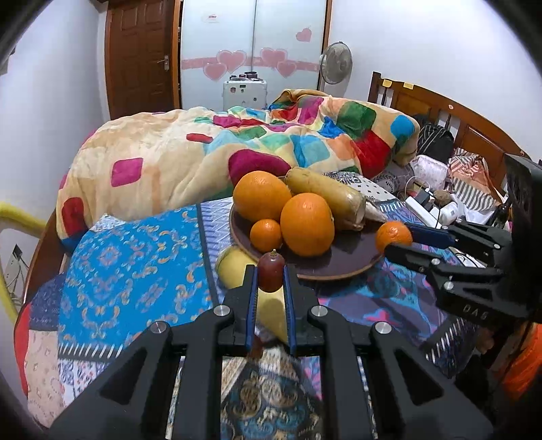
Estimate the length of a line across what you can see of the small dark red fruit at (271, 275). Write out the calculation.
Physical span ~ 2.5 cm
Opposite edges: (271, 251), (271, 292)
Span in pixels = 292 - 251 = 41 px
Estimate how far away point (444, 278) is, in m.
0.102
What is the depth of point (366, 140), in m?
0.620
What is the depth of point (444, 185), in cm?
72.7
